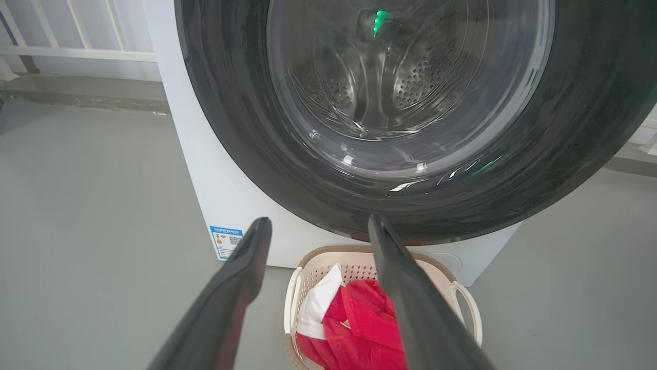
What's the extra depth of the spot at (589, 215) beyond the spot at (504, 139)? -> 64 centimetres.
Need to know the nearer one: the spot at (112, 352) or the spot at (513, 53). -> The spot at (513, 53).
What depth would a depth sensor at the camera report for the spot at (566, 85)? -> 28 centimetres.
How far from the camera would you say the spot at (101, 211) is? -> 62 centimetres.
Estimate the true distance between the spot at (513, 53) and the spot at (101, 211). -> 91 centimetres.
Give me the range from the camera to the spot at (491, 291). -> 64 centimetres.
